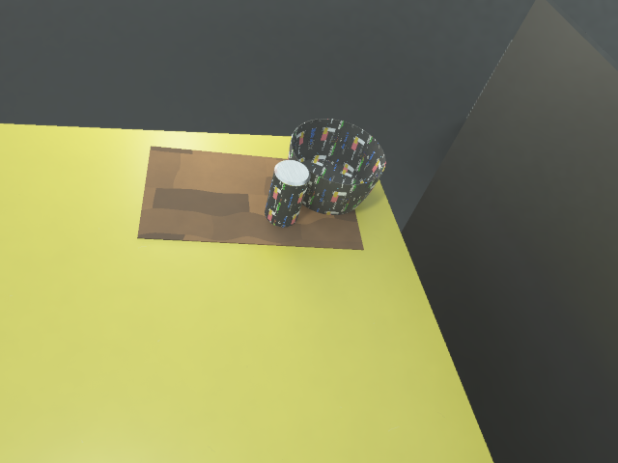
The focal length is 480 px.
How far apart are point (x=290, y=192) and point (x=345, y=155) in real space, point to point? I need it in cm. 26.1 centimeters
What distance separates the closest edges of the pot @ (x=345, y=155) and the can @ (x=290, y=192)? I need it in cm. 0.9 centimeters
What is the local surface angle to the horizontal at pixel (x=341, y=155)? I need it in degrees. 76°
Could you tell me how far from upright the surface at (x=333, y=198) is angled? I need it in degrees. 7°
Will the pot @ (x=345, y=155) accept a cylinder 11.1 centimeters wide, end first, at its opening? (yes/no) yes
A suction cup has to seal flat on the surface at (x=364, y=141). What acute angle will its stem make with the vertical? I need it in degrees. 87°
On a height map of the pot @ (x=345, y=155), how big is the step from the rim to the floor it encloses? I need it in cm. 10.0 centimeters
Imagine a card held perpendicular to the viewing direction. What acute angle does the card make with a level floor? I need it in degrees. 42°
